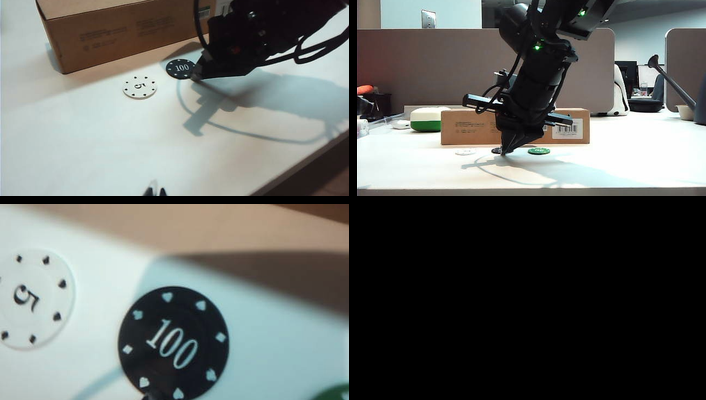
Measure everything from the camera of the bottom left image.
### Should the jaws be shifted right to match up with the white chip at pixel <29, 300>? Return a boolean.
False

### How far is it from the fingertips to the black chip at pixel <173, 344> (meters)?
0.02 m

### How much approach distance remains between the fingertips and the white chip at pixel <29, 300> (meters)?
0.04 m

